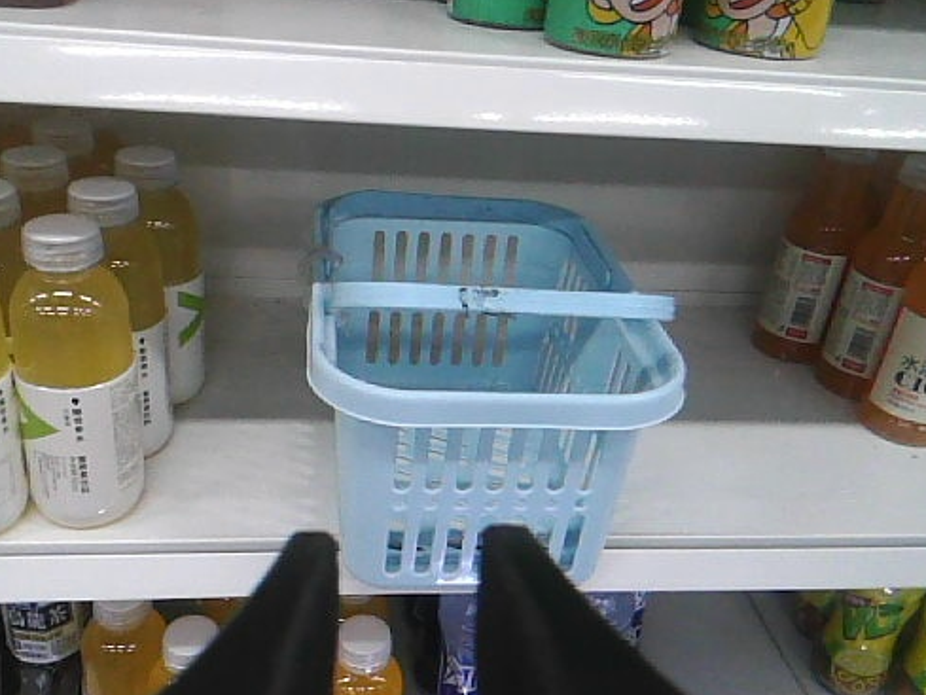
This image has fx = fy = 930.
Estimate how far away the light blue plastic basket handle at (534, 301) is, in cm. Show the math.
Actual size ≈ 17.3 cm
Edges: (330, 294), (673, 306)
Size in pixels = √((673 − 330)² + (306 − 294)²) = 343 px
Distance from the camera = focal length × actual size / size in pixels = 930 × 17.3 / 343 = 46.9 cm
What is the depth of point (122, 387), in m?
0.535
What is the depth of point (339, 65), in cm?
42.7
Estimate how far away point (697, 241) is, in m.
0.883
